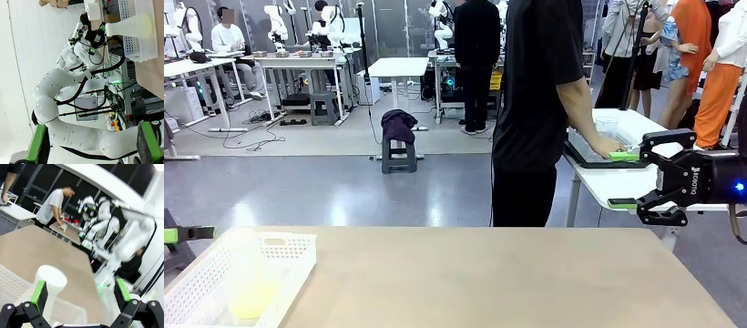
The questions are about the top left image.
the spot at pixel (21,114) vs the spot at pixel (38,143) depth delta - 4.36m
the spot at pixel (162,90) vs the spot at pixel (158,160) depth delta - 0.67m
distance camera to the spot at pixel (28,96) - 4.42m
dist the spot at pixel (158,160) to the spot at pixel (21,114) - 4.64m
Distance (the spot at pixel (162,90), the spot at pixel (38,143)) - 0.73m
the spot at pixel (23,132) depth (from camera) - 4.58m
